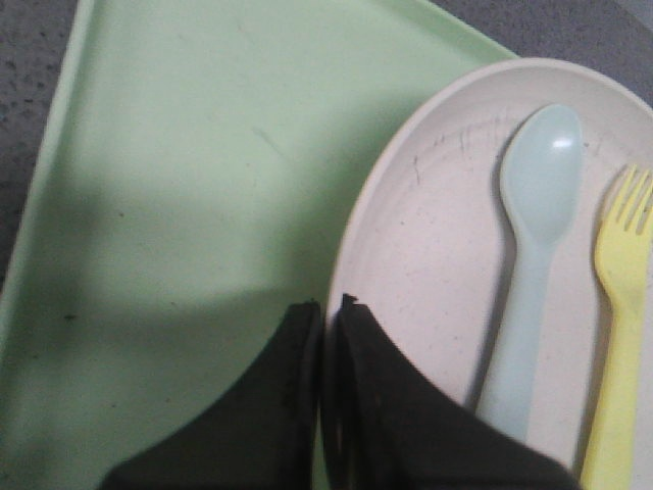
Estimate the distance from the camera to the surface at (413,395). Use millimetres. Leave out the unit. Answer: 78
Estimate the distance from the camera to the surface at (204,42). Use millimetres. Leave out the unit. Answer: 163
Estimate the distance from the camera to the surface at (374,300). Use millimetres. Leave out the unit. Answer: 154
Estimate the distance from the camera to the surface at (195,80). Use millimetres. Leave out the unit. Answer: 158
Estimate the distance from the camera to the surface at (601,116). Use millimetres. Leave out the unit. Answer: 193
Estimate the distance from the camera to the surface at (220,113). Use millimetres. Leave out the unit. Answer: 159
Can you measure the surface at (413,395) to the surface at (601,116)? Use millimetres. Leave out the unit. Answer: 162
